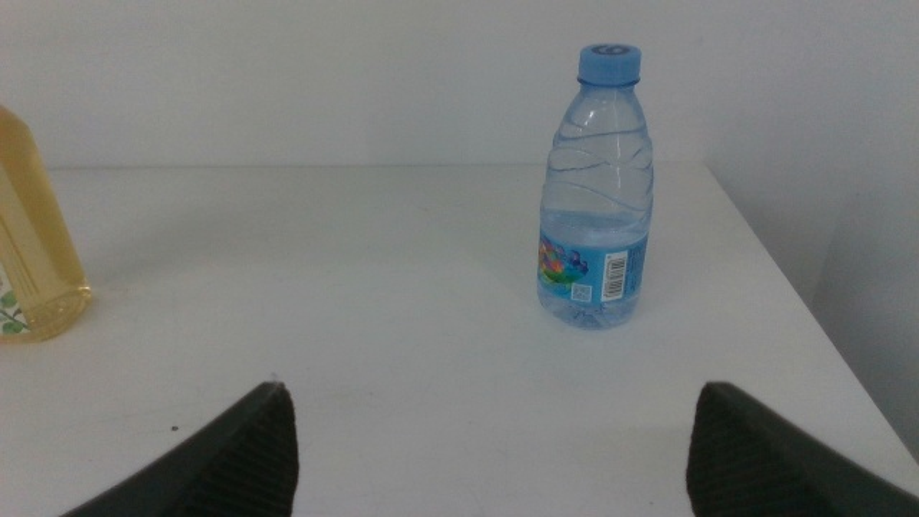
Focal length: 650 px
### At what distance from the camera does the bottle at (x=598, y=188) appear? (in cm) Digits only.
35.4

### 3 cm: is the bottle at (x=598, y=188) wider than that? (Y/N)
Y

